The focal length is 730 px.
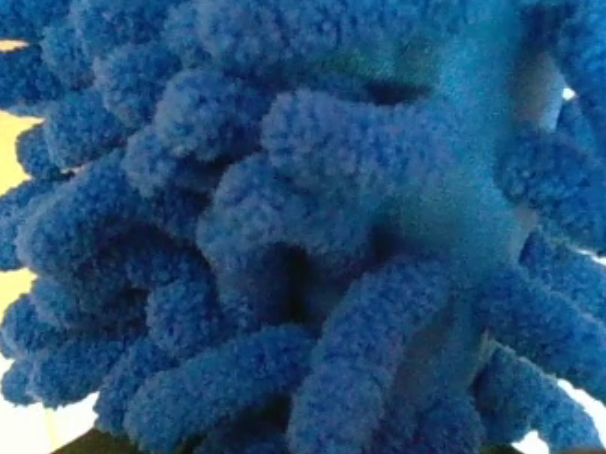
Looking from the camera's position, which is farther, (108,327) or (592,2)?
(108,327)

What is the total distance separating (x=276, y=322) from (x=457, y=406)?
0.92 inches

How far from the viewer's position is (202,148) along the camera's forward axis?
2.93 inches

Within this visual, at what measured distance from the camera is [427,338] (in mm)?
81

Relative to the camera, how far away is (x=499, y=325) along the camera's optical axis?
8.5cm

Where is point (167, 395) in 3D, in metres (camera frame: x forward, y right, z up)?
(0.083, -0.016, -0.020)

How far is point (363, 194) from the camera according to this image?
74mm

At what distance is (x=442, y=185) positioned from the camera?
7.7cm

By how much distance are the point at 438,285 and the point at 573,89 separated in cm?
2.6

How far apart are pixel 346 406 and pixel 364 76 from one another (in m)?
0.033

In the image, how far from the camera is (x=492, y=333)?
0.087 metres

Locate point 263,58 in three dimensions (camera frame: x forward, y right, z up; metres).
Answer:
(0.071, -0.004, 0.016)

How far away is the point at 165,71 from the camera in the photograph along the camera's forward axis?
80 millimetres

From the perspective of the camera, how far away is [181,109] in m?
0.073

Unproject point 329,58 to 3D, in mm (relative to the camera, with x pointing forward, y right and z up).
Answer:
(74, 3, 17)

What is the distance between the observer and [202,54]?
0.076 metres

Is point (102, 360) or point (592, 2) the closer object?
point (592, 2)

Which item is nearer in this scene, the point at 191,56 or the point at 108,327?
the point at 191,56

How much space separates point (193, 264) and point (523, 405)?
46 mm

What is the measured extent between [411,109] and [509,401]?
4.3cm

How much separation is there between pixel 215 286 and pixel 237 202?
0.016 metres
